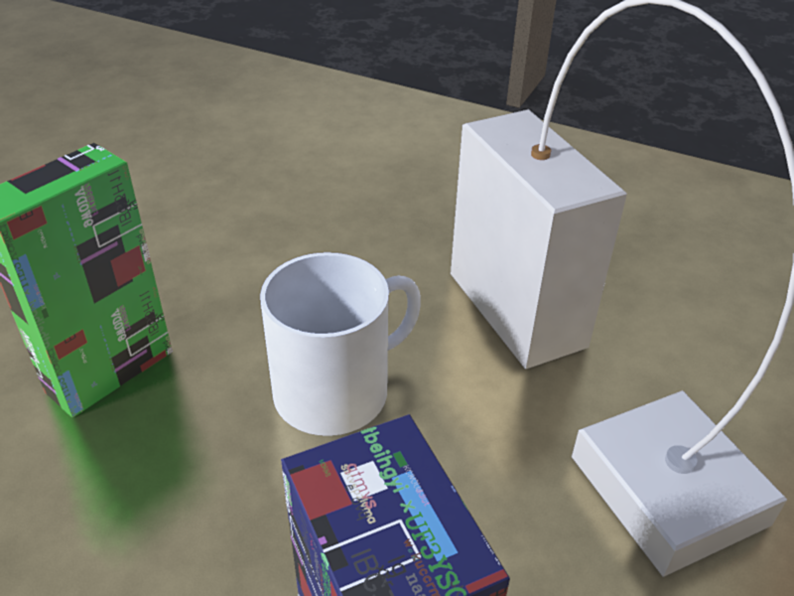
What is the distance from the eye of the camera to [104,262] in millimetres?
547

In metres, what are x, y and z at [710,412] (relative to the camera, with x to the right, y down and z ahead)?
(0.237, 0.087, 0.605)

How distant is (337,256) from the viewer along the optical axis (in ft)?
1.90

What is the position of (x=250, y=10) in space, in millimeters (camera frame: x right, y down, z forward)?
(-594, -1166, 3237)

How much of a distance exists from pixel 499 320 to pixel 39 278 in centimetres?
34.5

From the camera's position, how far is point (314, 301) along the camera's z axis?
605 mm

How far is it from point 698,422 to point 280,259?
38.4 cm

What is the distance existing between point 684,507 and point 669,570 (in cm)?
4.0

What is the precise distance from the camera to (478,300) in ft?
2.23

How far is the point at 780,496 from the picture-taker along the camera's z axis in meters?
0.51

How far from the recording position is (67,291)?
1.753 feet

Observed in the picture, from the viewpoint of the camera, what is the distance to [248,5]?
10.745 ft

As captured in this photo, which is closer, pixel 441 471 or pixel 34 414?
pixel 441 471

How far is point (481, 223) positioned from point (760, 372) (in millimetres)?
243

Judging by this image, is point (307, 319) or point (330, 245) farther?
point (330, 245)

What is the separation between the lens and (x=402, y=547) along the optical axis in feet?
1.06

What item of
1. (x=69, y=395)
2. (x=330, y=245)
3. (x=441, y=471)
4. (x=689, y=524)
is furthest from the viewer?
(x=330, y=245)
